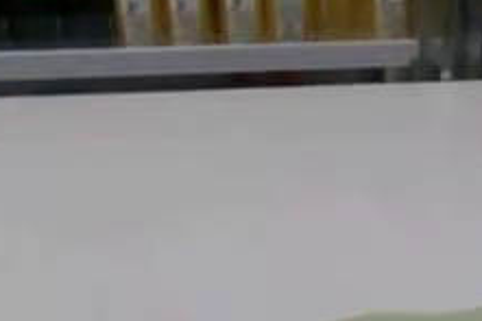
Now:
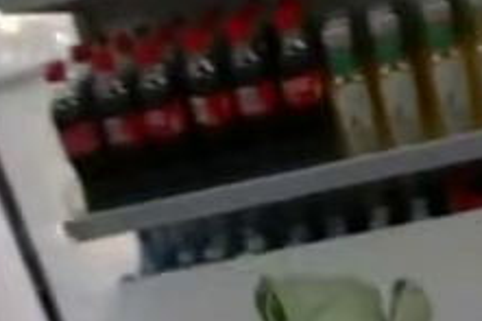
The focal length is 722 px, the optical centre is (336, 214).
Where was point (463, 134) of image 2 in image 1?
[246, 43]
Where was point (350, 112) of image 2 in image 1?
out of view
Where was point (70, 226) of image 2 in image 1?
out of view
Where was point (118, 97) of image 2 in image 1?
out of view
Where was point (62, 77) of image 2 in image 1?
out of view
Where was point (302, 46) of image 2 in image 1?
out of view
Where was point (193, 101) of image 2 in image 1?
out of view
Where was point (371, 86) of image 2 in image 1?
out of view
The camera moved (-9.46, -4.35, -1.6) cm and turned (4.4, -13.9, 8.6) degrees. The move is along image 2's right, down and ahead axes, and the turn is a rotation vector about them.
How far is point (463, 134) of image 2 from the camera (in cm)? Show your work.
In image 1: (246, 43)
Lens distortion: small
With the camera's turn undone = (246, 43) rotated by (-4.4, 13.9, -8.6) degrees = (401, 103)
Shift in x = 401 − 463 = -62 px
Pixels from centre = 401 − 336 = 65 px
Depth = (focal length × move right − pixels from centre × move ahead) / shift = (722 × (-9.46) − 65 × (-1.6)) / (-62) = (-6830.12 − (-104)) / (-62) = -6726.12 / (-62) = 108.5 cm
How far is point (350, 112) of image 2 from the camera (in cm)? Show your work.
In image 1: out of view, so can't triangulate
Depth ≈ 107.8 cm
